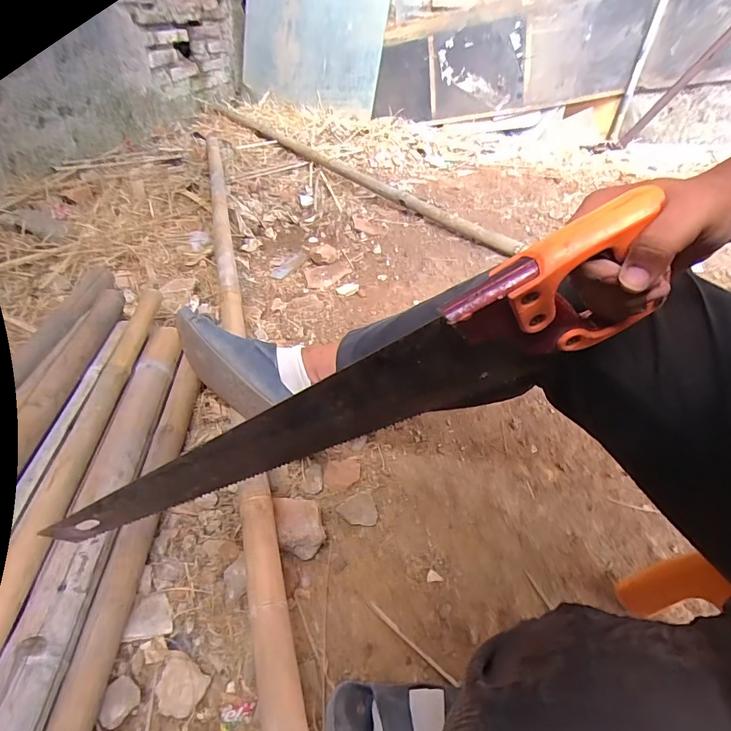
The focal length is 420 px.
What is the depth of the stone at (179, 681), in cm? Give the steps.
Opposite edges: (188, 656), (162, 715)
Real span: about 6.9 cm
Span in the image = sqrt((188 - 162)^2 + (715 - 656)^2) = 64 px
Depth = focal length * real span / span in the image = 420 * 6.9 / 64 = 45.3 cm
